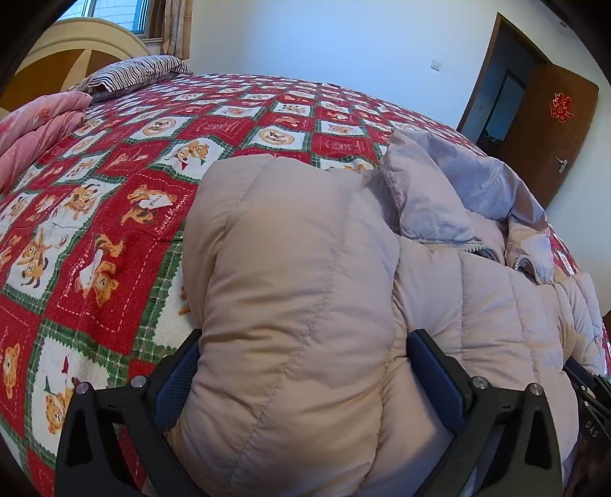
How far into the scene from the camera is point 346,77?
144.3 cm

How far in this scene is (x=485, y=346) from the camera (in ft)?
0.30

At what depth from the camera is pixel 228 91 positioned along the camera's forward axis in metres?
0.49

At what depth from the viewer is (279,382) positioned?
6.5cm

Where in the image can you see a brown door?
(550, 126)

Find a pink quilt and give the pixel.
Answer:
[34, 130]

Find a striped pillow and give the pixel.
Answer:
[134,73]

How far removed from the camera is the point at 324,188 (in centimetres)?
10.6

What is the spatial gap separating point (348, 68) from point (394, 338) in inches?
81.41

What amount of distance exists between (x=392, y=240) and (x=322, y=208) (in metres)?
0.04

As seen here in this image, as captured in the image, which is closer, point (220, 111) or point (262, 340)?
point (262, 340)

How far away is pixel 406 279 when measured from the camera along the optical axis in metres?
0.11

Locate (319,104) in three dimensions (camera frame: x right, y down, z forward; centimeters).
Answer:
(2.8, -39.1, 48.2)

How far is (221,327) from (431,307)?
0.10 metres

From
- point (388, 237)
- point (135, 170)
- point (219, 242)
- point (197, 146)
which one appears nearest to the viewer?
point (219, 242)

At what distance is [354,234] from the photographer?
9.8 cm

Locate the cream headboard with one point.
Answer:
(76, 50)

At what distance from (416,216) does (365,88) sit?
78.59 inches

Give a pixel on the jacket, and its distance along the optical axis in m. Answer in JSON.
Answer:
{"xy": [290, 306], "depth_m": 0.075}

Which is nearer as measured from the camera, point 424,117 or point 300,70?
point 424,117

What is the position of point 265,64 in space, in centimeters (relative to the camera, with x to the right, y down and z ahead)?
(-33.8, -157.8, 134.6)

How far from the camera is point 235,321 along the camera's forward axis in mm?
74
